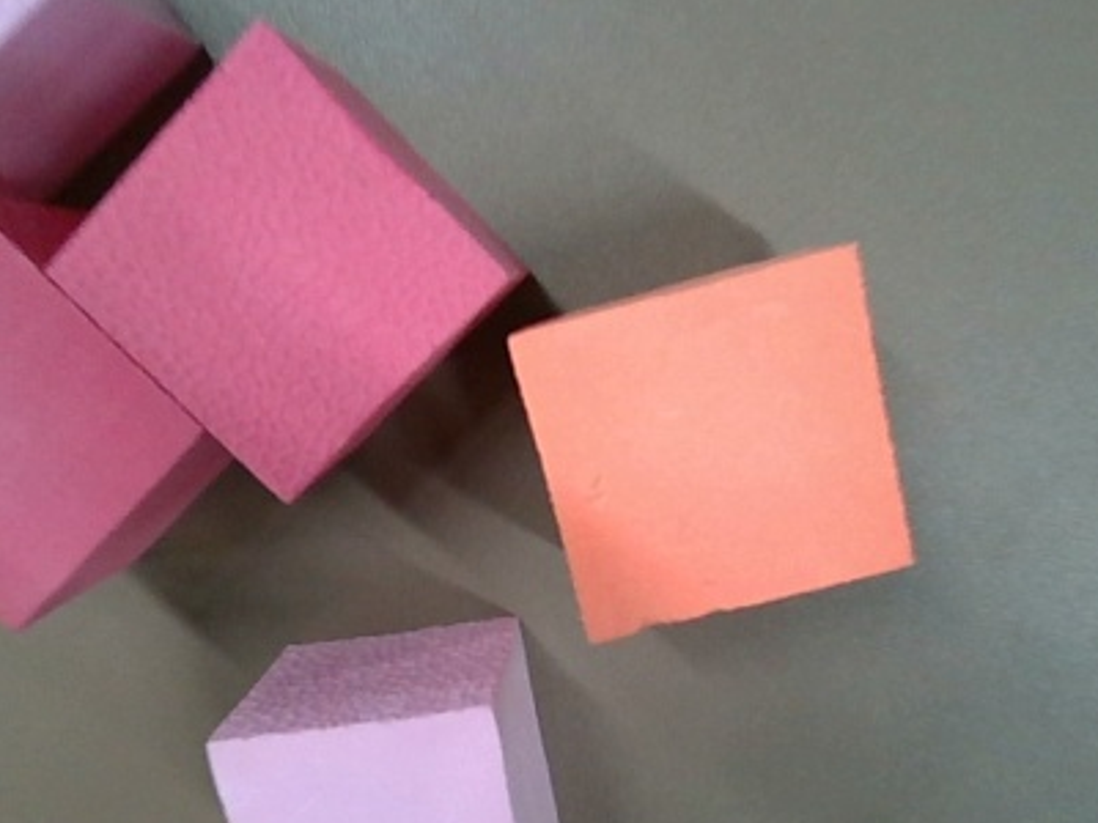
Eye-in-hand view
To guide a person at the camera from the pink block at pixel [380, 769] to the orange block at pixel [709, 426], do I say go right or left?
right
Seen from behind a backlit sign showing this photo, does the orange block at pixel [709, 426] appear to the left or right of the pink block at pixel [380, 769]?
left
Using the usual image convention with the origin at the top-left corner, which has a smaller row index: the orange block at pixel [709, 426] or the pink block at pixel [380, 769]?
the orange block
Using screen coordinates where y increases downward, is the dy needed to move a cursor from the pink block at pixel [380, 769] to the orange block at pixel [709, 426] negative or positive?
negative
